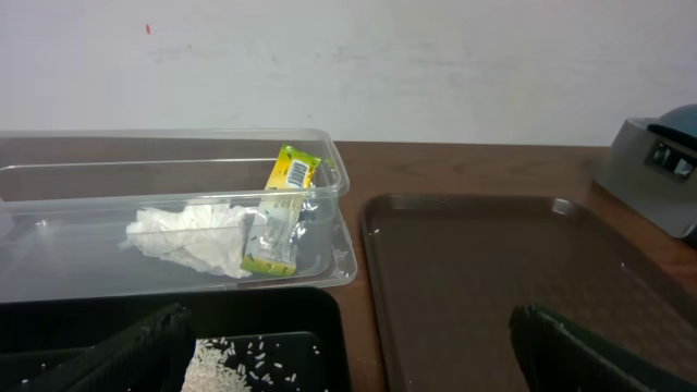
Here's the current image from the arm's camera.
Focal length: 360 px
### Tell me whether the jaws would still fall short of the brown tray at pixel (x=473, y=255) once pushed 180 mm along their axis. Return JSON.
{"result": true}

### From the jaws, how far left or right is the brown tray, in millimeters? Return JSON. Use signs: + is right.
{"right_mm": 130}

